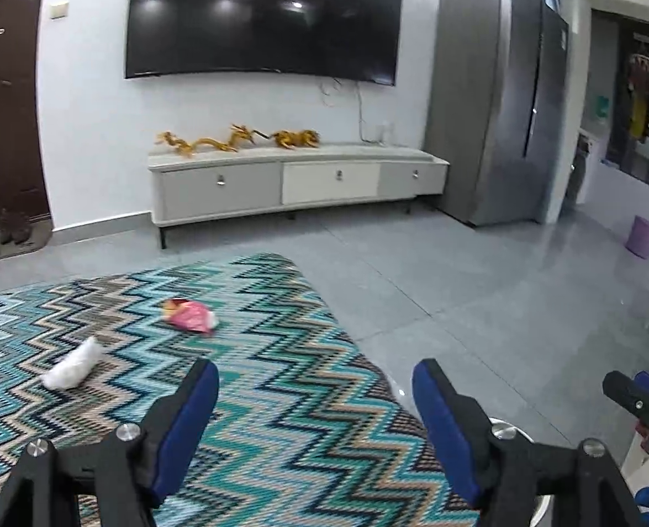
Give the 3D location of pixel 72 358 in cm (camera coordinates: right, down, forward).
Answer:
(-25.7, 9.5, 26.5)

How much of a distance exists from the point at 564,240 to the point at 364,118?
6.020 feet

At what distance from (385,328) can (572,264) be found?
162.2cm

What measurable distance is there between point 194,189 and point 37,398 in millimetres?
1320

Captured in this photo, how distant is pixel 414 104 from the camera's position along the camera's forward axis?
2117 millimetres

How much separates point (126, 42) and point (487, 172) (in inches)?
84.19

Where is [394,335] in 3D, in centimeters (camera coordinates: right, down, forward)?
(23.9, 24.4, 111.5)

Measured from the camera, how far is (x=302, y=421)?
10.87 inches

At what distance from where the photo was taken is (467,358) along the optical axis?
3.397 ft

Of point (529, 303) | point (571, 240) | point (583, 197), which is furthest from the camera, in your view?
point (583, 197)

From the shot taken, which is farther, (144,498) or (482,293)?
(482,293)

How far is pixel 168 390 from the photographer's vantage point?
286mm

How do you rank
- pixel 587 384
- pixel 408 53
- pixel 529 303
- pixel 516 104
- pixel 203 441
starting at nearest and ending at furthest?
pixel 203 441, pixel 587 384, pixel 529 303, pixel 516 104, pixel 408 53

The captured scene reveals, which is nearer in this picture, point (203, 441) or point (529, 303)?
point (203, 441)

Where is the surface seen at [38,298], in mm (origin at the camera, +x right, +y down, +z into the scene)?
(-424, 49, 369)

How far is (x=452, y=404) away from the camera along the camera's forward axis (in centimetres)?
8.3

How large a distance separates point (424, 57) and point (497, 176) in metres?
0.955

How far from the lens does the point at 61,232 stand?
4.624 feet

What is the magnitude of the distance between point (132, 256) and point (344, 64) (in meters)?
1.522

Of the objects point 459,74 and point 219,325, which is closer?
point 219,325

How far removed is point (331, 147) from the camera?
6.045ft

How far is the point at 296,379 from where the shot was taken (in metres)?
0.318

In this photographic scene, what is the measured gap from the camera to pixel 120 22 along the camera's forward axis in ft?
3.549
